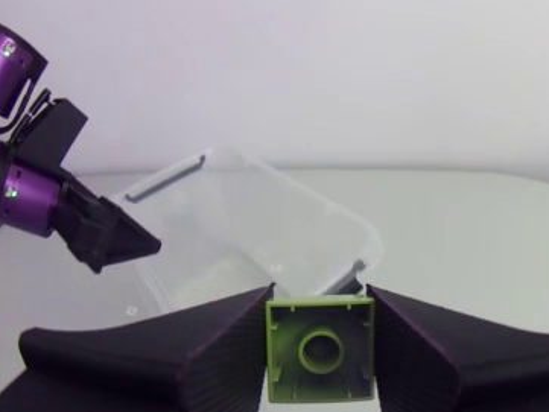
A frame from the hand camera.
Prompt: does the camera sit more than 7 inches from the green brick at column 320, row 347
Response: no

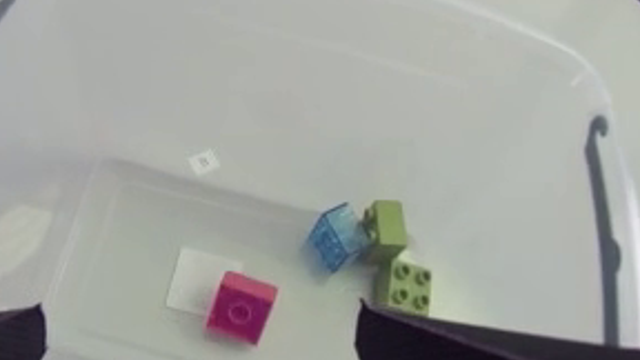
Prompt: does the camera sit more than 5 inches from the surface at column 405, row 52
Response: yes

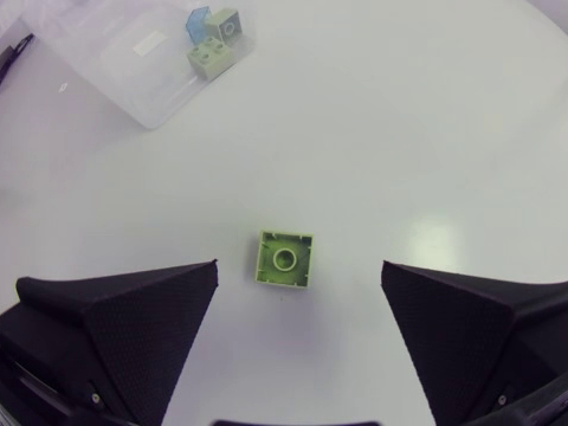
Prompt: does the camera sit more than 10 inches from the lime-green brick at column 286, row 259
Response: no

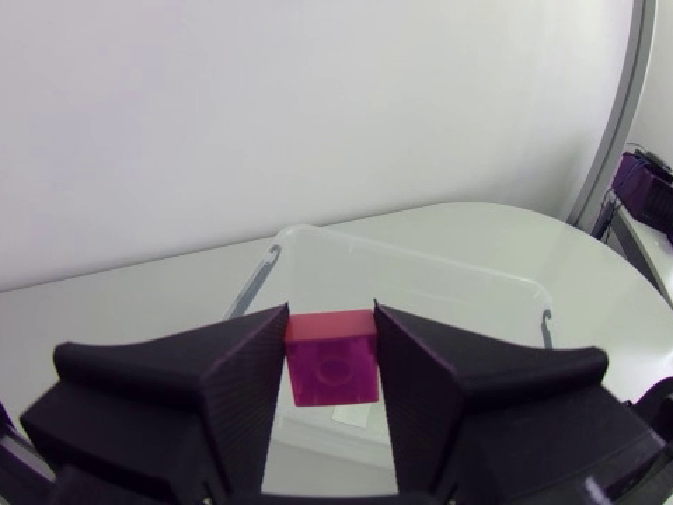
Prompt: does the camera sit more than 8 inches from the surface at column 153, row 30
Response: yes

